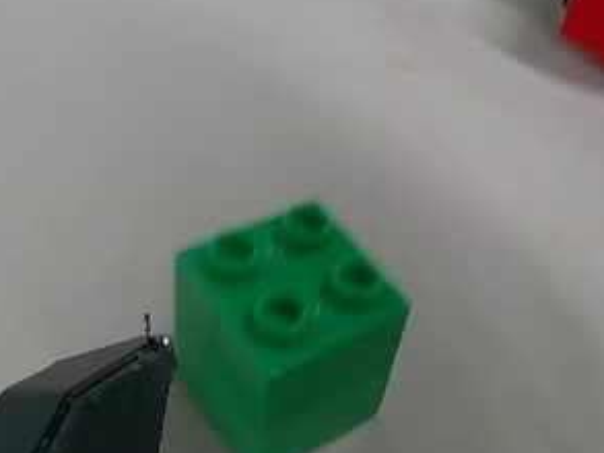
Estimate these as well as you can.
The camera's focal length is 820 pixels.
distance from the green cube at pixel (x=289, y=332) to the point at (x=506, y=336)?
2.8in
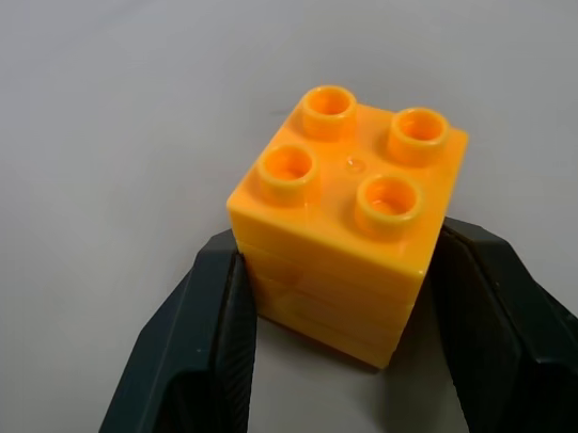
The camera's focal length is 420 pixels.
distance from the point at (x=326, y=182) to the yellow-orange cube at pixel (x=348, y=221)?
0.4in
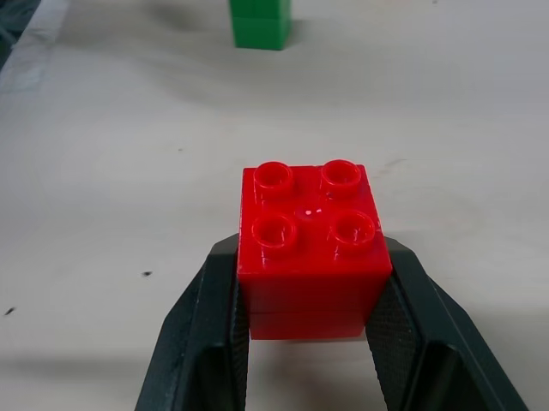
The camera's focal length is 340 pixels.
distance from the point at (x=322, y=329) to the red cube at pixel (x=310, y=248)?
1.1in
